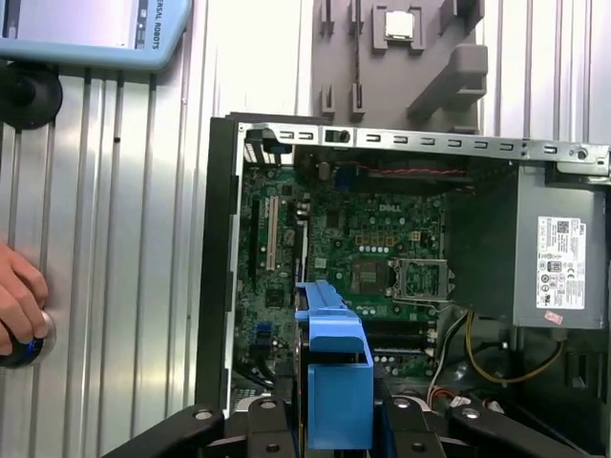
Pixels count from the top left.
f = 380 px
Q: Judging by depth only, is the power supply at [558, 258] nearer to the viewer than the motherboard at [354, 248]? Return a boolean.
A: True
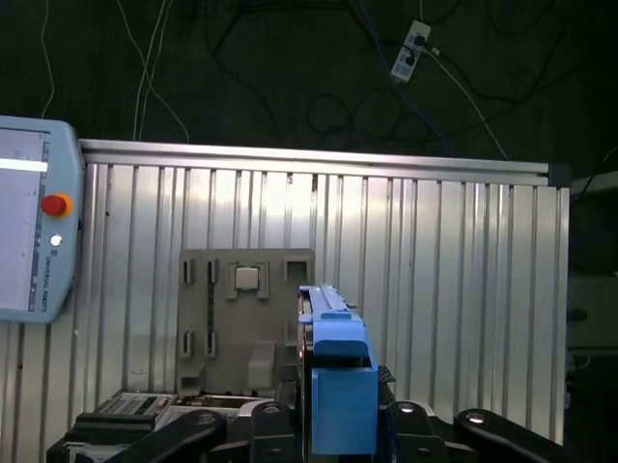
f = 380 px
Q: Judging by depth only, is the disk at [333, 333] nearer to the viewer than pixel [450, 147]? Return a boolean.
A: True
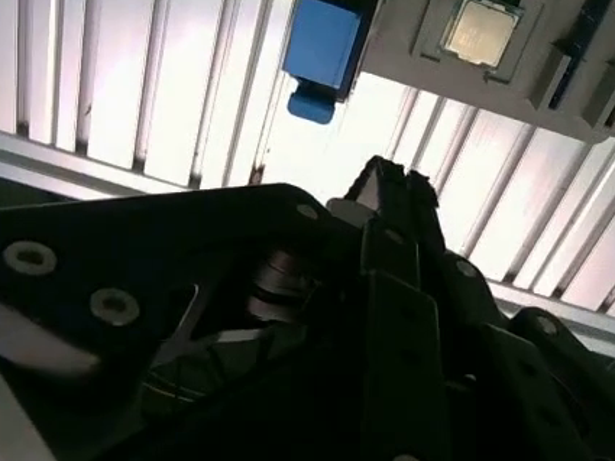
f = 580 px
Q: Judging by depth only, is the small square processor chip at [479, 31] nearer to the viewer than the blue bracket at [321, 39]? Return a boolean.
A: False
